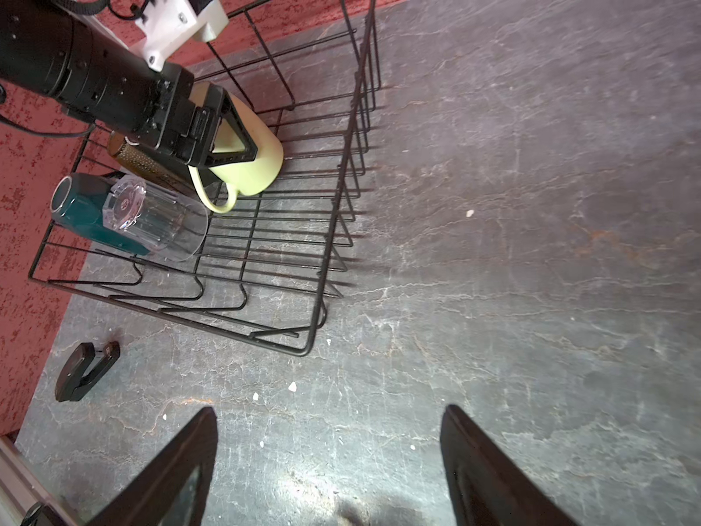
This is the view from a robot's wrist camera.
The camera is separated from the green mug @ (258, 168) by 0.339 m.
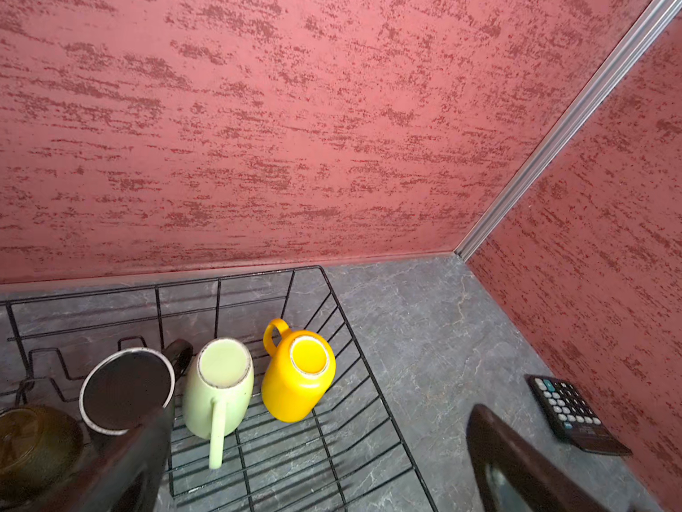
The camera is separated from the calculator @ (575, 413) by 0.631 m.
